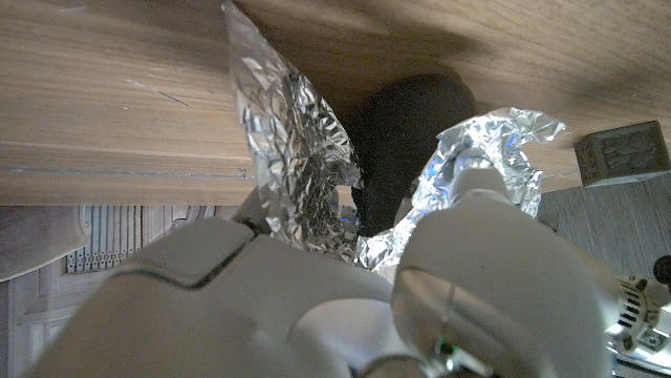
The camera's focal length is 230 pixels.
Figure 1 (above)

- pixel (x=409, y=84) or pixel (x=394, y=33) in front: pixel (x=394, y=33)
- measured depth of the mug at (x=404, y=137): 0.14 m
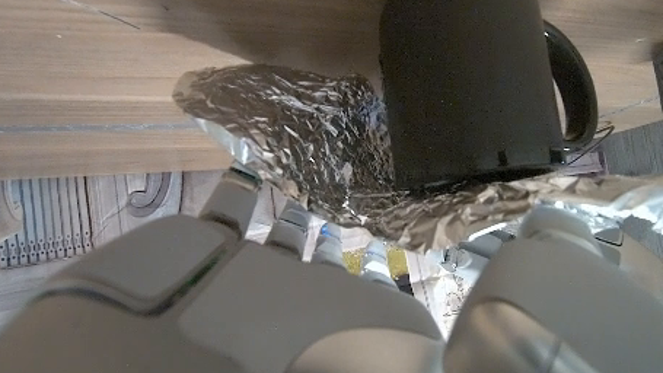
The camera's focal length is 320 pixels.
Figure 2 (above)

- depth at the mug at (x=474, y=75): 0.13 m
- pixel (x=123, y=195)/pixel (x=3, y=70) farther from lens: pixel (x=123, y=195)
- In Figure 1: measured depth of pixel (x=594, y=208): 1.34 m
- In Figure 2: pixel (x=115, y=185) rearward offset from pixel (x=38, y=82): 0.35 m
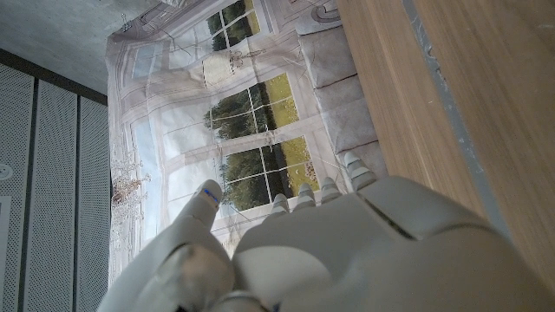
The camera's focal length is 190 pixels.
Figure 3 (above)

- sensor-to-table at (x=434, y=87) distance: 0.24 m
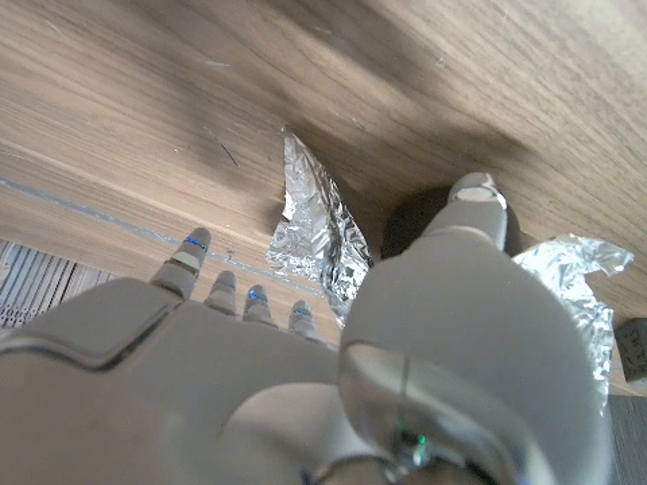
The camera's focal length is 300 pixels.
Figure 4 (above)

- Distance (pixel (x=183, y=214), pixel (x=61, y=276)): 0.40 m
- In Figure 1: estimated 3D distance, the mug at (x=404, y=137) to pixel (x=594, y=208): 1.87 m
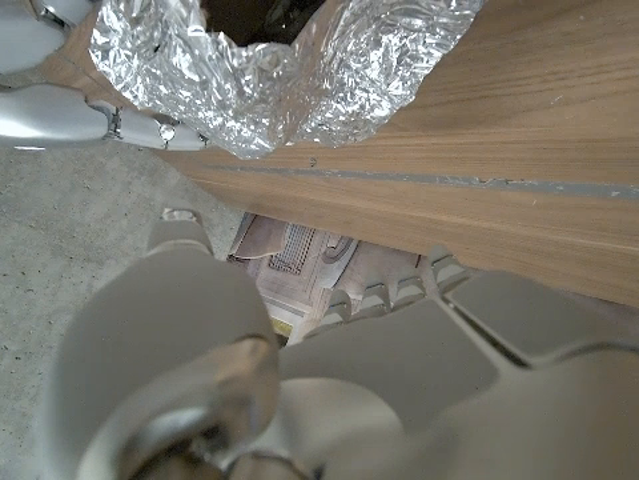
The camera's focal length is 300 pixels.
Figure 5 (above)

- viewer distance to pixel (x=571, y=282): 0.43 m
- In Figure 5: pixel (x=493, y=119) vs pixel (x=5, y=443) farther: pixel (x=5, y=443)
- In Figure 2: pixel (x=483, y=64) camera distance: 0.13 m
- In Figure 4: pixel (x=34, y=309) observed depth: 0.47 m
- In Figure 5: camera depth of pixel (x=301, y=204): 0.67 m
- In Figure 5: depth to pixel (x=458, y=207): 0.39 m
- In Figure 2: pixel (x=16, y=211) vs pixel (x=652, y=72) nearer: pixel (x=652, y=72)
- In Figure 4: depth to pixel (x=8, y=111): 0.20 m
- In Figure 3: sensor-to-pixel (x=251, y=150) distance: 0.53 m
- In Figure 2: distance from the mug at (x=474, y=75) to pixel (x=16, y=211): 0.73 m
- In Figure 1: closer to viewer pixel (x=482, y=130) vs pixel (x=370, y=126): pixel (x=482, y=130)
